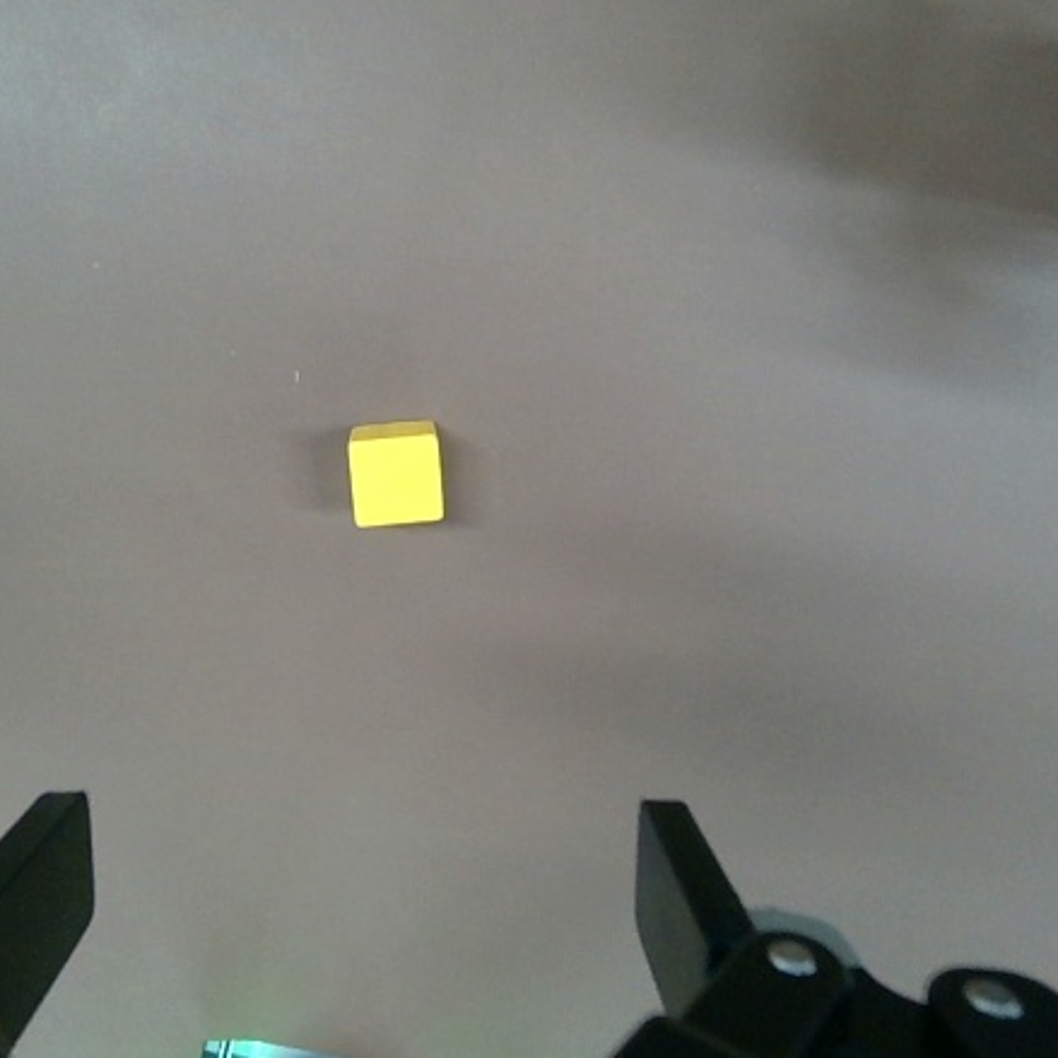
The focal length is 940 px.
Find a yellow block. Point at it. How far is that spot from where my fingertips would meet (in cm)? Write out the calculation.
Where the fingertips would meet: at (373, 823), depth ≈ 16.4 cm
Yellow block: at (394, 456), depth ≈ 51.6 cm
Ahead = object depth − fingertip depth = 51.6 − 16.4 = 35.2 cm
Right of the fingertips ≈ -1.2 cm
Down from the fingertips ≈ -7.4 cm
Total distance = √(ahead² + right² + down²) = √(35.2² + (-1.2)² + (-7.4)²) = 36.0 cm
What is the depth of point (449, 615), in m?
0.588
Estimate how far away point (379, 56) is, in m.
0.512
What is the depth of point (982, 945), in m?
0.647
